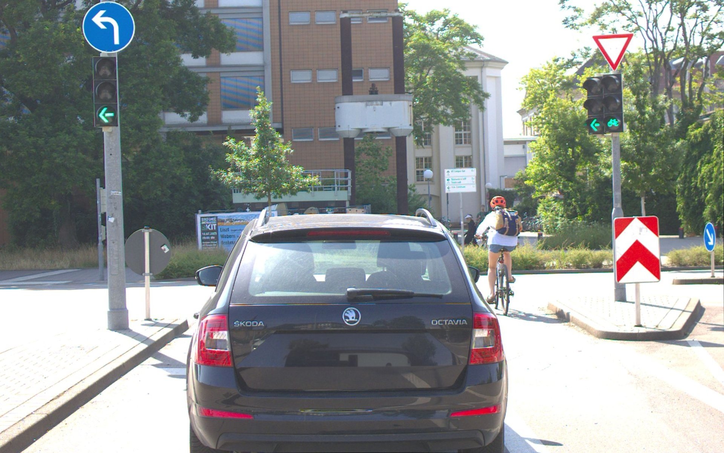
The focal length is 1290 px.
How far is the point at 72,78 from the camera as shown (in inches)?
2054

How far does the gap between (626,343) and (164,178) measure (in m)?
41.6

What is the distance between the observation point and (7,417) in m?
8.73

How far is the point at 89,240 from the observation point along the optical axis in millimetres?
58332

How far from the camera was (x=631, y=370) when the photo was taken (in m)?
12.1

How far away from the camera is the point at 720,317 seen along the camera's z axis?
17.2m

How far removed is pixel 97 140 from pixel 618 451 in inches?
1822

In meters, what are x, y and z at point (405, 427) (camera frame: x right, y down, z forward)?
(0.22, 0.97, 6.16)

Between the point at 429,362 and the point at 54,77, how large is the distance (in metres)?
47.8

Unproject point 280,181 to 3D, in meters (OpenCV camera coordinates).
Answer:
(-2.57, -1.32, 42.14)

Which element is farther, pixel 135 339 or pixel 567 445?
pixel 135 339

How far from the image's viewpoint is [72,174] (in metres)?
58.0

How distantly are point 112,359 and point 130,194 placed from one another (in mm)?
42912

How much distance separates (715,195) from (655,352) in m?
50.2

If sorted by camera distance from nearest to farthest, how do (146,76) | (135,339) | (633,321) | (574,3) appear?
(135,339) → (633,321) → (146,76) → (574,3)

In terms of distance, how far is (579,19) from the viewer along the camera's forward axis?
227 feet

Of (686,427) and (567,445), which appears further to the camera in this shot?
(686,427)

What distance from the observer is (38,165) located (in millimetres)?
52677

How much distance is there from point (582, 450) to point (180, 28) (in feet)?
166

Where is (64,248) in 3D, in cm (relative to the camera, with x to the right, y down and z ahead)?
(-1323, 116, 5785)

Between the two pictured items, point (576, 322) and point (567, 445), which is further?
point (576, 322)

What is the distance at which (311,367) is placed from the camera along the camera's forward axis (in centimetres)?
625

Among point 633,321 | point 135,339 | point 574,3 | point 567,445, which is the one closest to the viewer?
point 567,445
